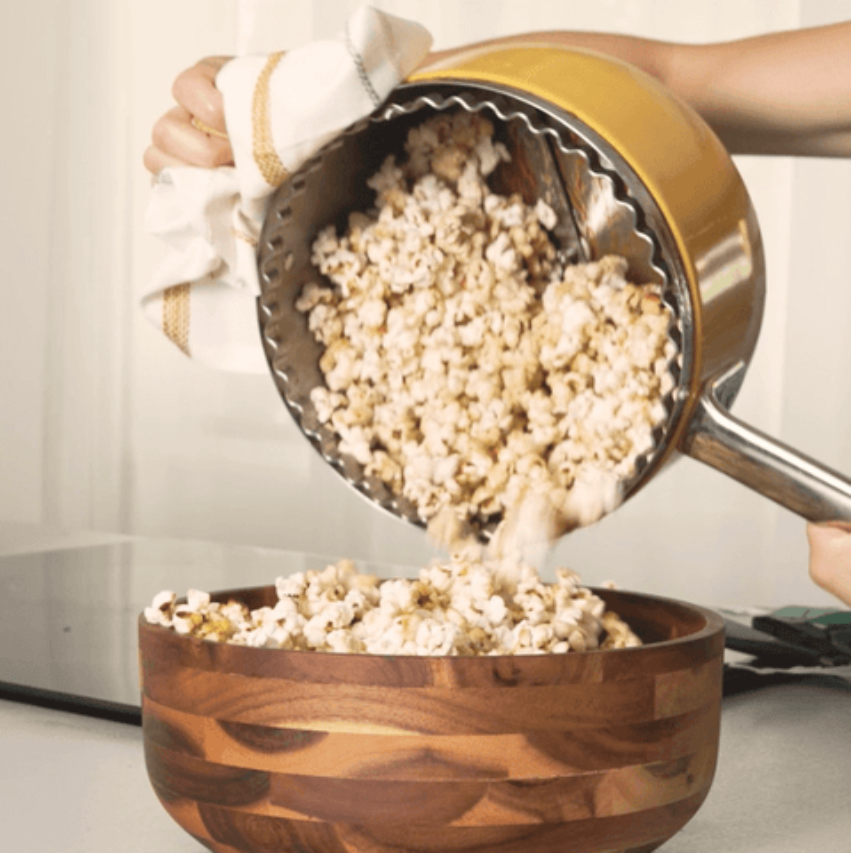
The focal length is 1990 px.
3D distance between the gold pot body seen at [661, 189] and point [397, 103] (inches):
5.7
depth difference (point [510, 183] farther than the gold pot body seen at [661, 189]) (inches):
5.9
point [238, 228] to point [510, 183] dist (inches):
6.2
